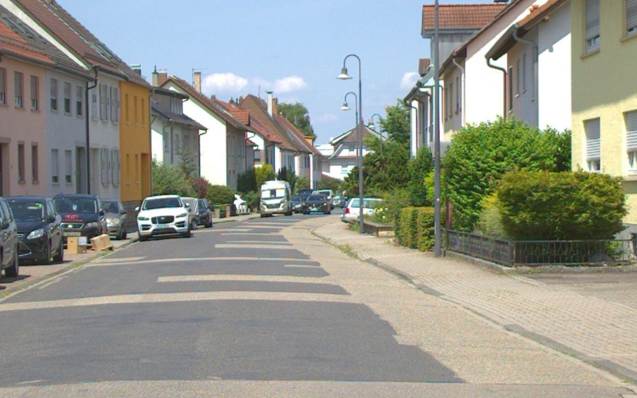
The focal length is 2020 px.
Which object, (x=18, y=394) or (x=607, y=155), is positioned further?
(x=607, y=155)

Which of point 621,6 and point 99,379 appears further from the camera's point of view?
point 621,6

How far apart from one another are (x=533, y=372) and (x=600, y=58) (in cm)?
2946

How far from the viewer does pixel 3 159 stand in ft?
230

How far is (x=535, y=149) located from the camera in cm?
4733

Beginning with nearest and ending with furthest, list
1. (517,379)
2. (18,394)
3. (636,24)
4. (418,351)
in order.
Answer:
(18,394) < (517,379) < (418,351) < (636,24)

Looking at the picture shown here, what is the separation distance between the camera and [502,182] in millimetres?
47434

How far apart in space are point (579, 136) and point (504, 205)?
7815 mm

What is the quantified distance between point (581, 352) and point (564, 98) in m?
33.9

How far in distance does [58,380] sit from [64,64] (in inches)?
2417

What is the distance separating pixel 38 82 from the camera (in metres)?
75.5

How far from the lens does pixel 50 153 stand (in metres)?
76.8

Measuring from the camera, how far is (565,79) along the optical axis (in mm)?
53881

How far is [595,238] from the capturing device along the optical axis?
38.3 meters

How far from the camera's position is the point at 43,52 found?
2981 inches

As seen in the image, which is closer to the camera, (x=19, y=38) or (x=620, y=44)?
(x=620, y=44)

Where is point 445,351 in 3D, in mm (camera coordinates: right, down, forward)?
(1249, 1484, 19905)

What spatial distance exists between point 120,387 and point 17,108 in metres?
55.2

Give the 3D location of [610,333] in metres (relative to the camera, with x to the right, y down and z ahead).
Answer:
(3.32, 1.53, 23.09)

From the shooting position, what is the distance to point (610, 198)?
1482 inches

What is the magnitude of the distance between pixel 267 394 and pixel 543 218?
23257mm

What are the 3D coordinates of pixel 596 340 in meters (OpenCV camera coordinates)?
(3.07, 1.55, 22.38)

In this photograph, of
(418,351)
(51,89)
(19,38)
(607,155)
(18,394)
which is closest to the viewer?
(18,394)
